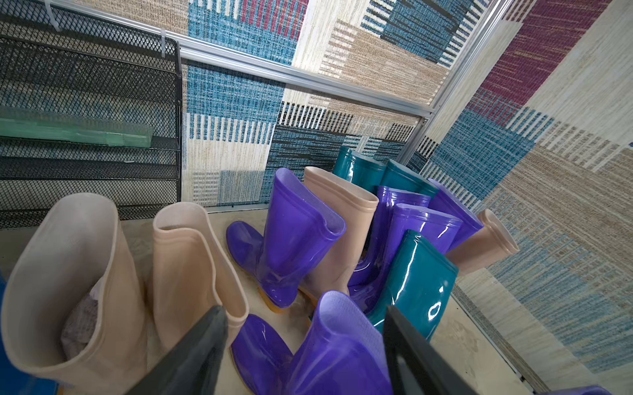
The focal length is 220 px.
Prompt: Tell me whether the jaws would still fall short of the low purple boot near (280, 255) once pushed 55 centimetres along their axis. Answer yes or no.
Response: No.

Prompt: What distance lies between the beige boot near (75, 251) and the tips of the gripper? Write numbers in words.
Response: Thirty centimetres.

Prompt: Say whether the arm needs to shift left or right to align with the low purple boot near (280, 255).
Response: Left.

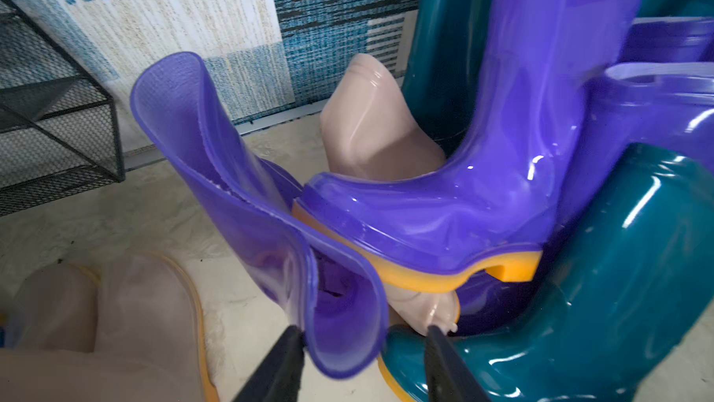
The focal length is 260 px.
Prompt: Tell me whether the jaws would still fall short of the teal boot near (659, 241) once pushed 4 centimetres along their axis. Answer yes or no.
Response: Yes.

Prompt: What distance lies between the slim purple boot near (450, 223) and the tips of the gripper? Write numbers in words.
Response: Eight centimetres.

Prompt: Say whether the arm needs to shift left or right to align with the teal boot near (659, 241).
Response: Right.

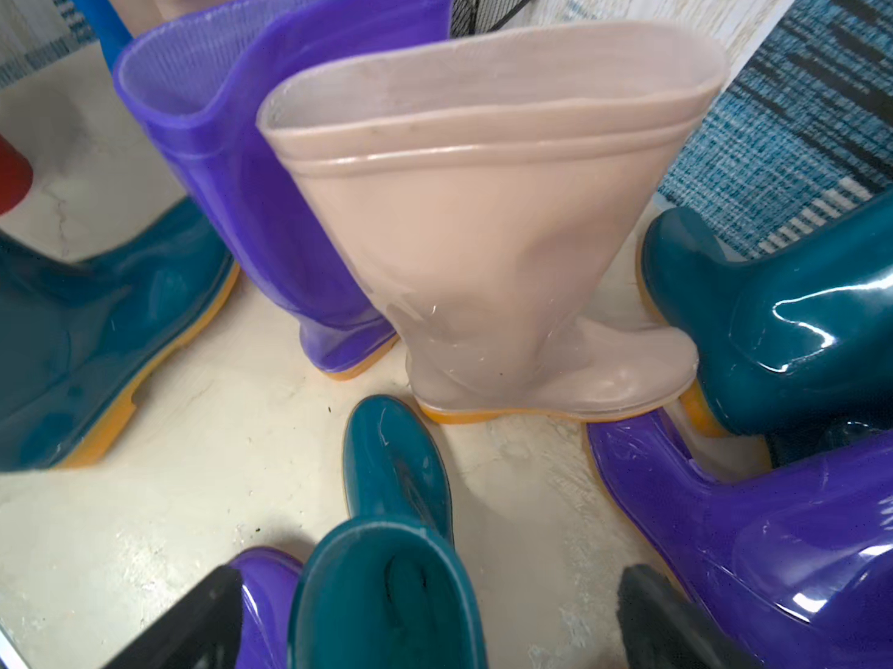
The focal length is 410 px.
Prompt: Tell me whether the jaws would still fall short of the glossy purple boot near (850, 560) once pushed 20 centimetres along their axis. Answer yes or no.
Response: No.

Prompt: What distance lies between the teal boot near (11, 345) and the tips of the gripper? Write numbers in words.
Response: Thirty-two centimetres.

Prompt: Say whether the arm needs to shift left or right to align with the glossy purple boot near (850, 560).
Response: Right.

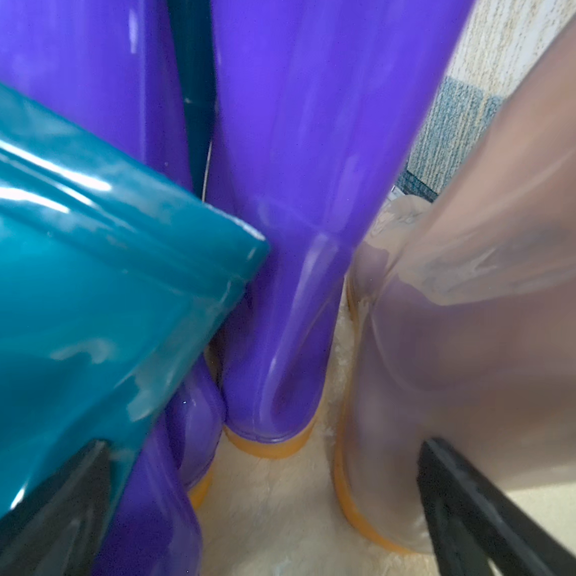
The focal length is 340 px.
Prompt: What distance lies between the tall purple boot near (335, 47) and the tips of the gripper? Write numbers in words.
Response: Ten centimetres.

